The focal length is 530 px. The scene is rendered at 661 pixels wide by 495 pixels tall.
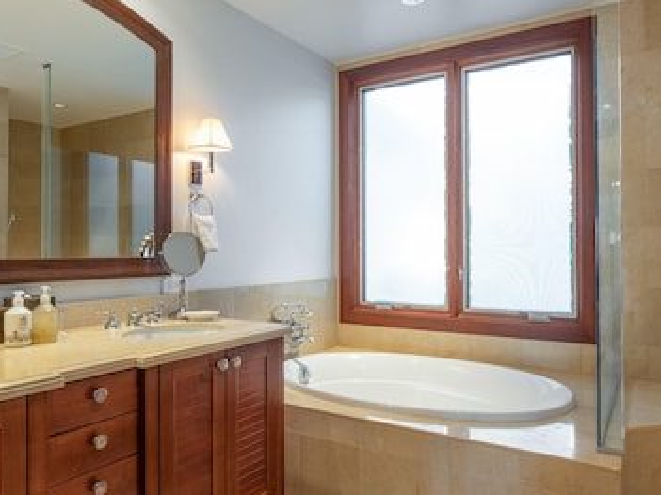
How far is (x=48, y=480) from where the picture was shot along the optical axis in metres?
1.25

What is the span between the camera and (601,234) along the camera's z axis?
2096 mm

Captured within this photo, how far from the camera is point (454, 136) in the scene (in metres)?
3.27

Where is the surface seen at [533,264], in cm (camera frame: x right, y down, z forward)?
(114, 10, 309)

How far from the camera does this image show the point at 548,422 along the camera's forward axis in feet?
7.09

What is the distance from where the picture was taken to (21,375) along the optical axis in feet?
3.94

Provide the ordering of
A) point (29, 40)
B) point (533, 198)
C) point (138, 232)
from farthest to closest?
point (533, 198)
point (138, 232)
point (29, 40)

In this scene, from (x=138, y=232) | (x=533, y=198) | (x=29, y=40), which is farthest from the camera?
(x=533, y=198)

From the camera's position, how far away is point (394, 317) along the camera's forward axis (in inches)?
135

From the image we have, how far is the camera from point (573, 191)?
298 centimetres

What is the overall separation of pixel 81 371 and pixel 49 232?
2.42 ft

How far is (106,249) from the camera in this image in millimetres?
2040

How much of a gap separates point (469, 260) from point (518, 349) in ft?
1.89

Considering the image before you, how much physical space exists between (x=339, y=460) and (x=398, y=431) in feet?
1.01

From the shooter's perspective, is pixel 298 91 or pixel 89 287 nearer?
pixel 89 287

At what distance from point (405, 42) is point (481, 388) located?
6.88 feet

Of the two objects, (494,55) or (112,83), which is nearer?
(112,83)

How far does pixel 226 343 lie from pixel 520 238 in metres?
2.02

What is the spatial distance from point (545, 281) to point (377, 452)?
4.99 feet

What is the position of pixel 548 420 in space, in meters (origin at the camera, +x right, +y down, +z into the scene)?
(0.86, 0.69, 2.18)

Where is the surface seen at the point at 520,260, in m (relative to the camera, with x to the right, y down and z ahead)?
(1.08, 0.08, 3.12)

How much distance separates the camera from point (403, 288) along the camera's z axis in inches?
137

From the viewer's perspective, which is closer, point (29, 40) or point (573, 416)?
point (29, 40)
